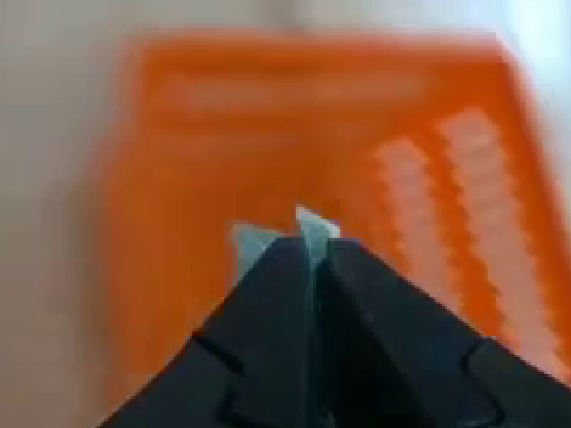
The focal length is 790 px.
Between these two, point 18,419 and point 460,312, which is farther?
point 460,312

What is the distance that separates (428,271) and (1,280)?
0.117m

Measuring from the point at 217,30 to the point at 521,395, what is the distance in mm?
177

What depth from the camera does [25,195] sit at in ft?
0.608

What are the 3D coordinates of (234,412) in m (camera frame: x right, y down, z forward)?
(-0.004, 0.015, 0.064)

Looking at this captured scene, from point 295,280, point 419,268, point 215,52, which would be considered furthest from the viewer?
point 419,268

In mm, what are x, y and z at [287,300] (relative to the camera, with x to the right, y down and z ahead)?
(0, 9, 87)

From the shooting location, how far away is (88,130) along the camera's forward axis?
0.648 feet

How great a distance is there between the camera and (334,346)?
3.73 inches

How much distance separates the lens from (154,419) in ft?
0.209

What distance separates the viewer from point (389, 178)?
0.236 meters

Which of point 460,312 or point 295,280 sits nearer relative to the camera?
point 295,280

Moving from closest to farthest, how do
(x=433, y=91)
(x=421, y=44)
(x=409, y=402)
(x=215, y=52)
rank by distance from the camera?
(x=409, y=402), (x=215, y=52), (x=421, y=44), (x=433, y=91)

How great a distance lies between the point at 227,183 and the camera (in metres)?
0.212

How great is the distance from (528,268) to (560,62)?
135 mm

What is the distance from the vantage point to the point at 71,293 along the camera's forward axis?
7.33 inches

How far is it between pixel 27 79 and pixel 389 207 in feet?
0.357

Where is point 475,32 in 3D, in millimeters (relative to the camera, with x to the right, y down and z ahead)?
(70, -67, 290)

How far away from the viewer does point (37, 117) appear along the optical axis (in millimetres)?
191

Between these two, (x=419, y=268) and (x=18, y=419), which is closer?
(x=18, y=419)

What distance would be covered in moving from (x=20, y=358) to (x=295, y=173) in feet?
0.292

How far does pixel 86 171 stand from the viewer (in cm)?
19.5
